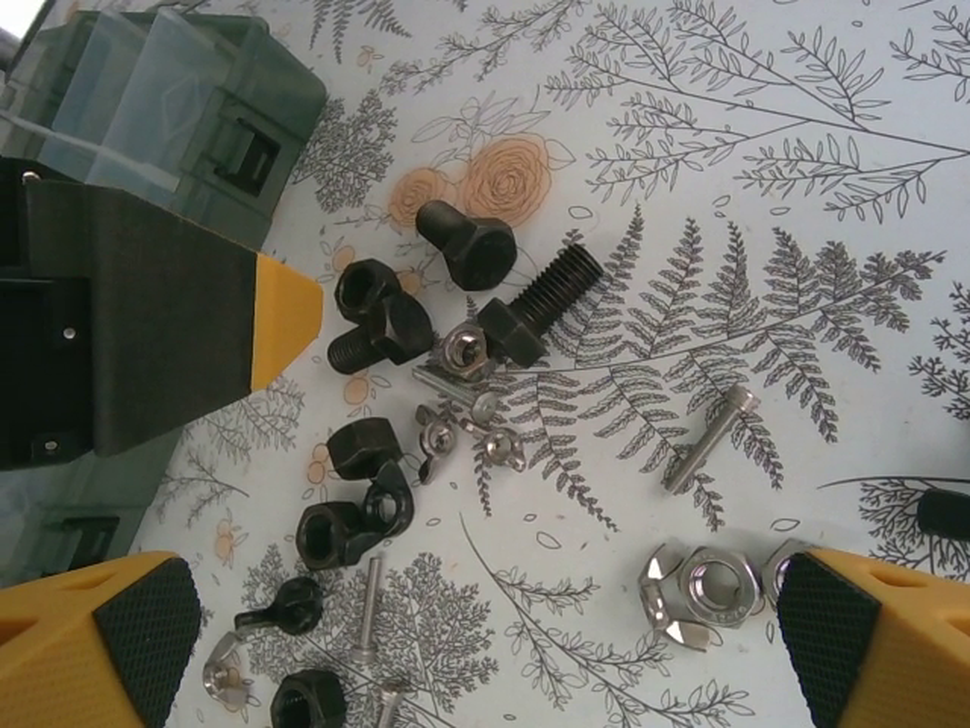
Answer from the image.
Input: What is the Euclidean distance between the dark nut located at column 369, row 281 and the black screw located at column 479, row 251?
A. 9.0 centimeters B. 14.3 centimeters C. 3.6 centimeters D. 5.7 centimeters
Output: D.
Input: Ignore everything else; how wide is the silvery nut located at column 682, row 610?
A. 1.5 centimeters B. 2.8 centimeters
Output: B.
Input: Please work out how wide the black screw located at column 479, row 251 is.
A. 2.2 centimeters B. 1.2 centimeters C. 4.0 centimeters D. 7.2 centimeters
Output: A.
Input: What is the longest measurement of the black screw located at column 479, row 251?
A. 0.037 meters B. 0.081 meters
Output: A.
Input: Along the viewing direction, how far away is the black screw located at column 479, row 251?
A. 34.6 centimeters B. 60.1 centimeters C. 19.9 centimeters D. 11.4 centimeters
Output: C.
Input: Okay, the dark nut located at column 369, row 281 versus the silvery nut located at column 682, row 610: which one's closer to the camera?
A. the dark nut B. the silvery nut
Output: B.
